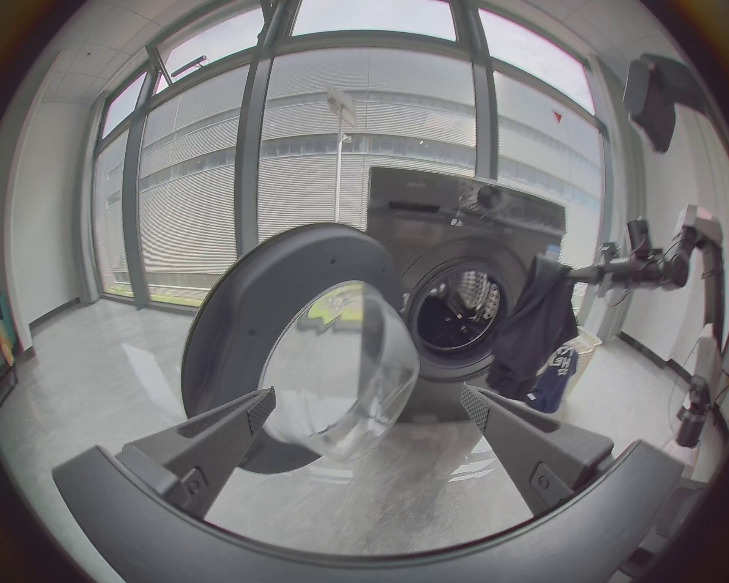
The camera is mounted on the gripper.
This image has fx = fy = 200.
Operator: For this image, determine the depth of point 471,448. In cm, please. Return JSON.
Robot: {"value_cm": 53.9}
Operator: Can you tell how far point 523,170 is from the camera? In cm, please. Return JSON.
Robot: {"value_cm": 93.8}
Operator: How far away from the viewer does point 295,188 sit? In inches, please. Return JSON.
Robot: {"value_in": 44.0}
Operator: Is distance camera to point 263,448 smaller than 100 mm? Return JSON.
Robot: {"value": false}
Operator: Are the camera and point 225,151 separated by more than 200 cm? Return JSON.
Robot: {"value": false}
